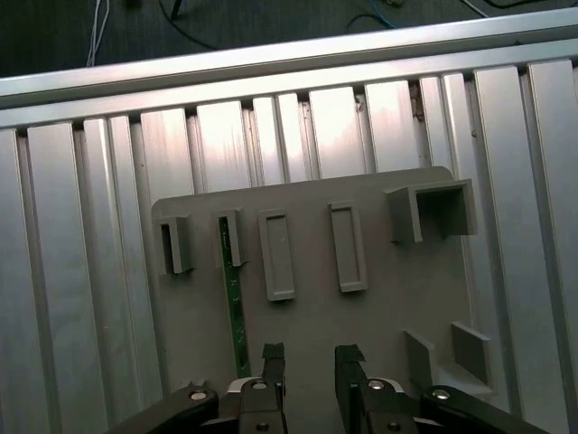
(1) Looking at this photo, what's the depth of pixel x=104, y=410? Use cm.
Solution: 24.2 centimeters
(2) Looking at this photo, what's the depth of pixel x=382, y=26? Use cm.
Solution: 111.3 centimeters
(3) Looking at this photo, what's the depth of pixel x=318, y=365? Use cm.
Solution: 23.9 centimeters
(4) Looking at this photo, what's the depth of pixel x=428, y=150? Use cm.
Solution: 25.4 centimeters
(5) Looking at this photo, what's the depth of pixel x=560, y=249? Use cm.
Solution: 25.1 centimeters
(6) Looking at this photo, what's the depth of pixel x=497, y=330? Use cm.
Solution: 24.8 centimeters
